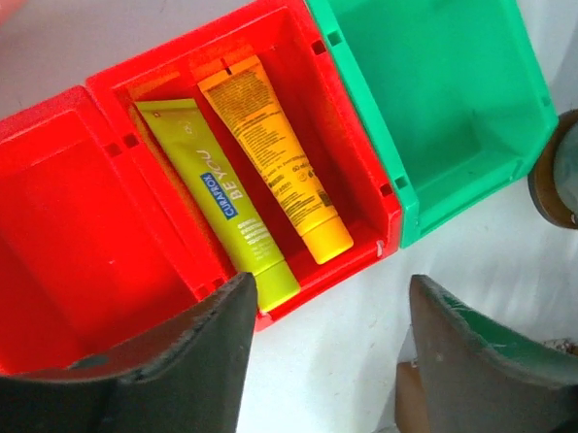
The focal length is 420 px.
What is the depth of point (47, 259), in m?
0.281
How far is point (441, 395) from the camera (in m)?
0.100
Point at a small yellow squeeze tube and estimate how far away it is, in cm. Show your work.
Position in the image: (239, 91)
Endpoints: (227, 71), (346, 248)
Span in the image = √((346 - 227)² + (248 - 71)²) = 213 px
Real span ≈ 14.6 cm
Depth = focal length · real span / span in the image = 420 · 14.6 / 213 = 28.8 cm
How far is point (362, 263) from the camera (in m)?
0.306
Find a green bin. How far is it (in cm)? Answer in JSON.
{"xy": [439, 70], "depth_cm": 32.9}
